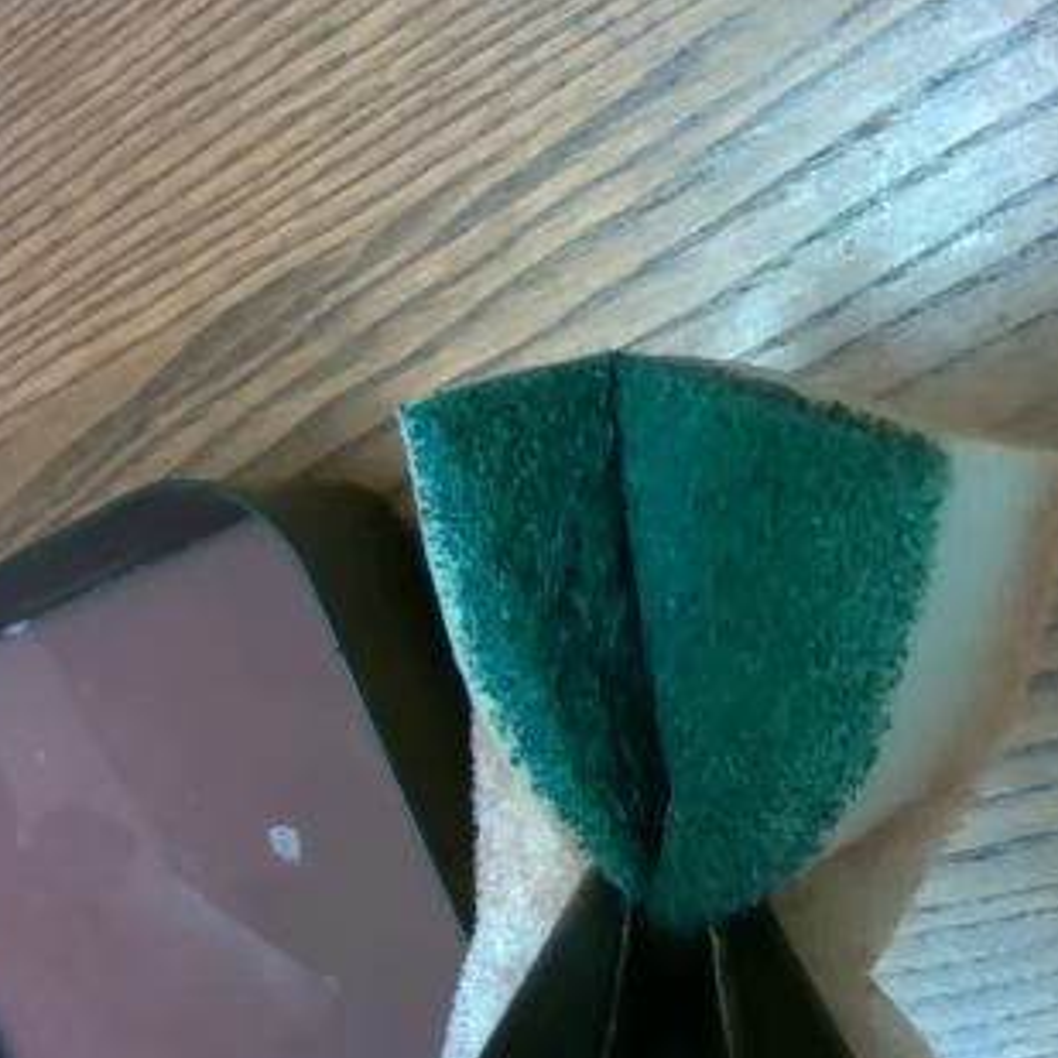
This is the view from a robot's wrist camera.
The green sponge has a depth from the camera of 3.3 inches.
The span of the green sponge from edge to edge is 1.6 inches.
